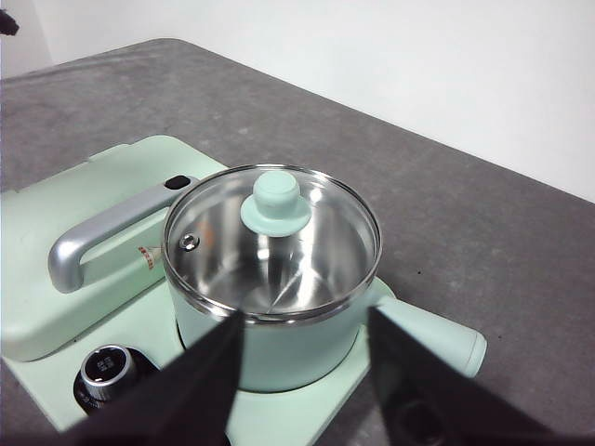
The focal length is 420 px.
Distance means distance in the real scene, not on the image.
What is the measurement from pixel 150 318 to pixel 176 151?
0.671 ft

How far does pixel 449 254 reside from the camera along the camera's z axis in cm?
51.4

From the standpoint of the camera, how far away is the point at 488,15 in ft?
1.930

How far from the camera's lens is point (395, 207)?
0.575 metres

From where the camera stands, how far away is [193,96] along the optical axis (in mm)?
782

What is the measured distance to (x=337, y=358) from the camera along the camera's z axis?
0.318 m

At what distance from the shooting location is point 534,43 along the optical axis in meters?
0.571

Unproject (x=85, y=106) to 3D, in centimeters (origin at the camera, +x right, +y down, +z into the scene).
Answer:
(-37.4, -19.7, 71.9)

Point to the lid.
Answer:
(271,237)

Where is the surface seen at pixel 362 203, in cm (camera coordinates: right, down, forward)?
(4.5, -1.4, 32.9)

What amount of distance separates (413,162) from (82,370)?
0.537 m

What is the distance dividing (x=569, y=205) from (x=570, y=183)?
41 millimetres

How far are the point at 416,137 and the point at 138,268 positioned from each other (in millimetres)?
540

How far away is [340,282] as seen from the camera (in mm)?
329

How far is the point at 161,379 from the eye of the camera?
3.25 inches

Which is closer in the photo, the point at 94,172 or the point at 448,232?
the point at 94,172

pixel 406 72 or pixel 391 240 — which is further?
pixel 406 72

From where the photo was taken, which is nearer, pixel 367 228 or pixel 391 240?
pixel 367 228
